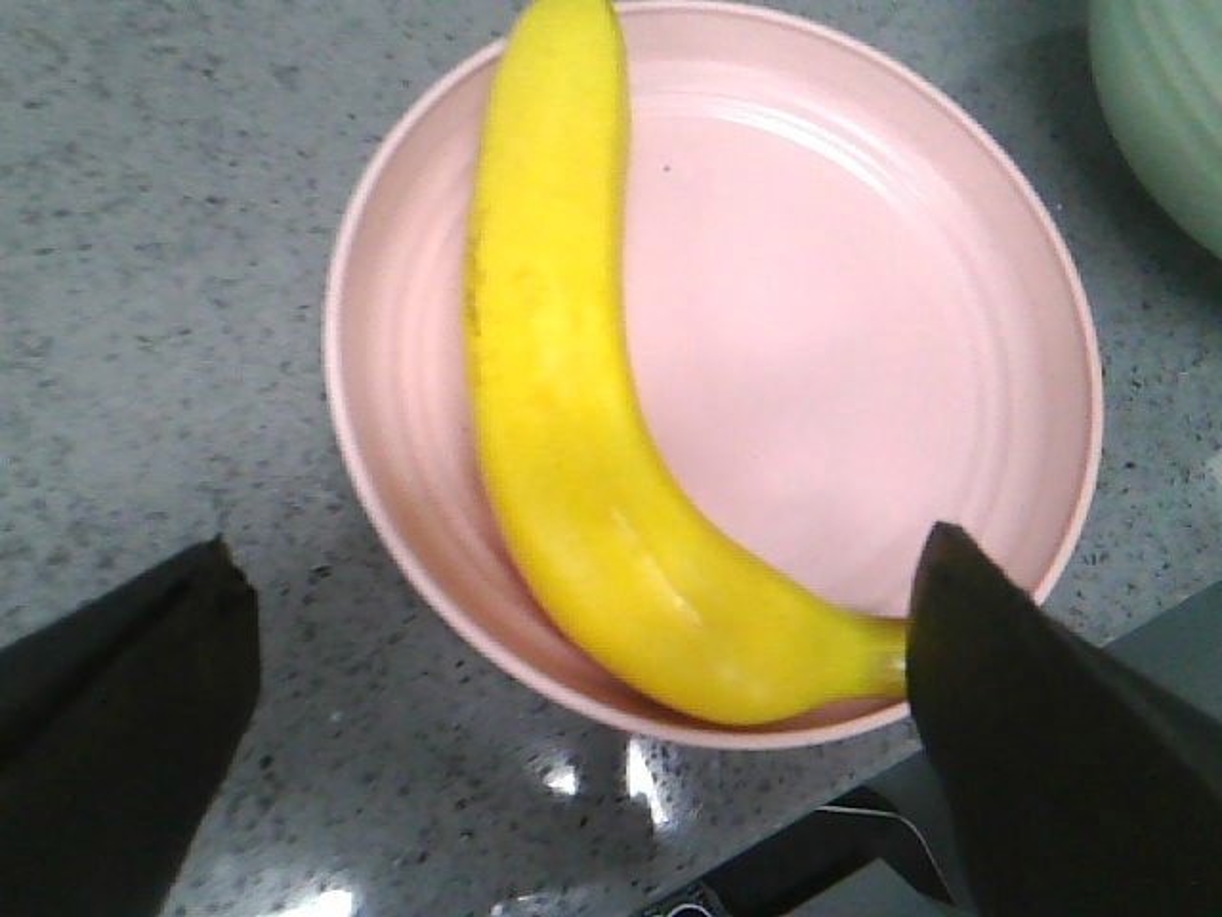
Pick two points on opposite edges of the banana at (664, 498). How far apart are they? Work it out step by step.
Actual size ≈ 15.0 cm
Endpoints: (485, 117), (769, 720)
Size in pixels = √((769 − 485)² + (720 − 117)²) = 667 px
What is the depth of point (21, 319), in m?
0.228
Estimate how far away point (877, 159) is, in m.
0.273
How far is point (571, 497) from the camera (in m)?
0.189
